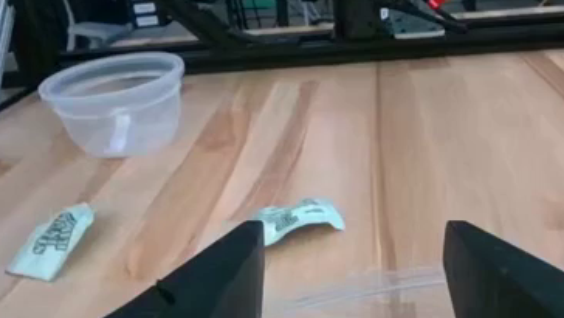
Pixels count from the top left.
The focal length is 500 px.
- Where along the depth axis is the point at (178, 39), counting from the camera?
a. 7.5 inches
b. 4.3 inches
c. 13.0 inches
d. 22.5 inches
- d
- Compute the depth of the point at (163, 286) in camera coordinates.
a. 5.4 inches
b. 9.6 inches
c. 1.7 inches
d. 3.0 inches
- d
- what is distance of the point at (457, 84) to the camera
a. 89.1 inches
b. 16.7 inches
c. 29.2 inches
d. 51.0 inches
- b
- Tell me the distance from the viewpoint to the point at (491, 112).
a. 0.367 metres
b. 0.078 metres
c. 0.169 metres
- a
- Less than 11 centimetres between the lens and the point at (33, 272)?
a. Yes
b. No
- b
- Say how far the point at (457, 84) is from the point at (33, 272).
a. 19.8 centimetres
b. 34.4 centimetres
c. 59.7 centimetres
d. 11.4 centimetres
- b
